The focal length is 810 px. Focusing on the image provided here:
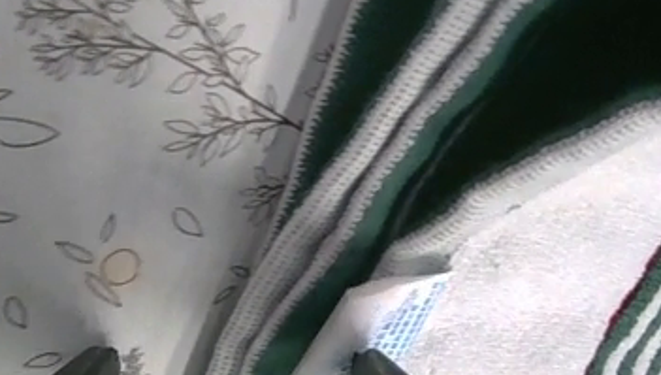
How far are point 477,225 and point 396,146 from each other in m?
0.023

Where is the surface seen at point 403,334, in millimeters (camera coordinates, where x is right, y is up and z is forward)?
(14, -28, 155)

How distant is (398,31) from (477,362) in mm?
76

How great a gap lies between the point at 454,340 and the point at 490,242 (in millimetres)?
23

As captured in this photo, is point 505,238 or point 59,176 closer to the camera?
point 59,176

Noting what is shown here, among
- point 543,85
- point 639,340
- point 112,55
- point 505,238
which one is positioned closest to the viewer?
point 112,55

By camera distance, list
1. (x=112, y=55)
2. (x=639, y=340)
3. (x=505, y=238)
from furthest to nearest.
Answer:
(x=639, y=340)
(x=505, y=238)
(x=112, y=55)

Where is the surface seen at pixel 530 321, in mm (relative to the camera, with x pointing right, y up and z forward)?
(44, -30, 183)

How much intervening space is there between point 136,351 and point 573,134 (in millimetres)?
85

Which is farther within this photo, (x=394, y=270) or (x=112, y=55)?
(x=394, y=270)

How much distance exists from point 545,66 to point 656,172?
2.06 inches

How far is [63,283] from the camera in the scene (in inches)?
5.21

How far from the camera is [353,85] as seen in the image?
0.145 metres

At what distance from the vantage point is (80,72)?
119mm

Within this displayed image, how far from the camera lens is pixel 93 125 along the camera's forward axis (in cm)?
12.4

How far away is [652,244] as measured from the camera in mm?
201

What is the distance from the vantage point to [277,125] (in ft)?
0.478

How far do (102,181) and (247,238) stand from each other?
0.034 metres

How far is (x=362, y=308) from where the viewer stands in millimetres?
144

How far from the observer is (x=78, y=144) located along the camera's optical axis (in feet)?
0.405

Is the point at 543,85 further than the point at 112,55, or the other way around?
the point at 543,85

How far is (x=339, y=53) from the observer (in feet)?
0.473

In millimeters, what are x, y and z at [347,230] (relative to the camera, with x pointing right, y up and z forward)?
(3, -8, 142)
